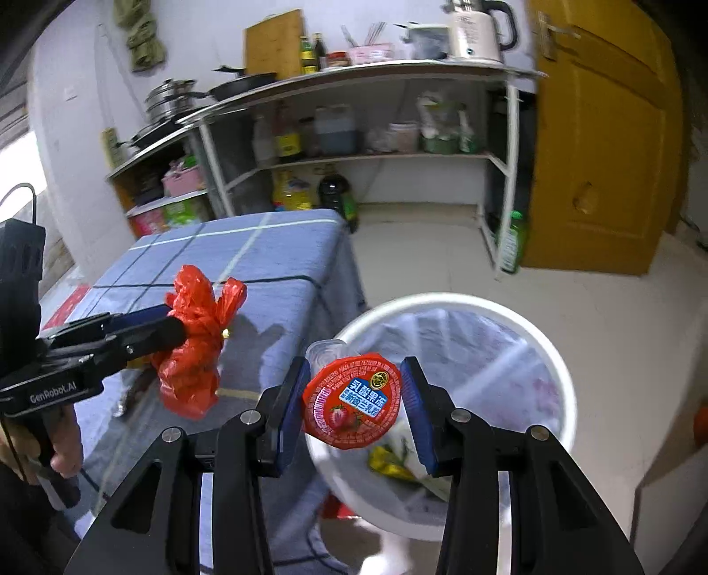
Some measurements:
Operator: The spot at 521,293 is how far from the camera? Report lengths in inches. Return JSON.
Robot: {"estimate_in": 32.4}
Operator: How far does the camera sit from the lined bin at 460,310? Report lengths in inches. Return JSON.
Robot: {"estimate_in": 11.1}
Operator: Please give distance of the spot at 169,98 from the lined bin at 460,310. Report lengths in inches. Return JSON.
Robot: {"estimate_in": 47.5}
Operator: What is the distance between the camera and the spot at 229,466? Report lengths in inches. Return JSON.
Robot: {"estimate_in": 2.1}
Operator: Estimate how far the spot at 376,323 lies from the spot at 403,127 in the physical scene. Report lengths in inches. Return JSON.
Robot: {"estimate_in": 35.6}
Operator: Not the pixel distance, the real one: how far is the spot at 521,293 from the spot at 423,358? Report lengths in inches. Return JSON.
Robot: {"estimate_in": 28.2}
